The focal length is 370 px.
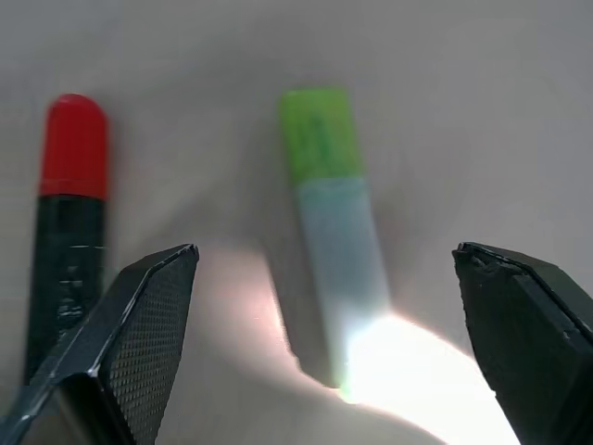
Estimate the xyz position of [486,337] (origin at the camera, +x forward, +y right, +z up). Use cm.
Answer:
(8.3, 4.5, -2.7)

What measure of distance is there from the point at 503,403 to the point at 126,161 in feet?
0.404

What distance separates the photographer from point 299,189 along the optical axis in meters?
0.120

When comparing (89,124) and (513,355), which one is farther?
(89,124)

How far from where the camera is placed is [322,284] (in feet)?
0.371

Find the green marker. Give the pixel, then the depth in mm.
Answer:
[320,139], 120 mm

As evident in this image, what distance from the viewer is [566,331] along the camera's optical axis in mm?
60

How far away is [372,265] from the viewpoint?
0.389 feet

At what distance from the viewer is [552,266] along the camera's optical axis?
73 mm

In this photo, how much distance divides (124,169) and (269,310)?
0.217 ft

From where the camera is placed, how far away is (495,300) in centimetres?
7.9

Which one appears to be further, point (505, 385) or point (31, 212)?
point (31, 212)

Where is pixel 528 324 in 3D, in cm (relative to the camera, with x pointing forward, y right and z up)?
(6.8, 4.4, -1.9)

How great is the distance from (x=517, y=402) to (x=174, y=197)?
0.105 metres

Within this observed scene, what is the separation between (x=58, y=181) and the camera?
4.10 inches

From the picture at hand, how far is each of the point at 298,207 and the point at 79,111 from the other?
0.241 ft

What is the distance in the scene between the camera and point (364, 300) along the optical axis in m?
0.114
